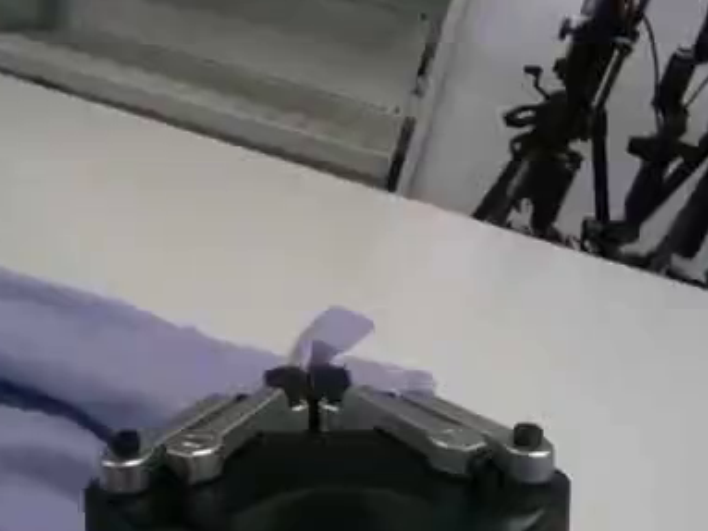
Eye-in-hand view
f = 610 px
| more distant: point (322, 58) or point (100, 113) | Point (322, 58) |
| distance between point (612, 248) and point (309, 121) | 0.580 m |
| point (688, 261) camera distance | 1.159 m |
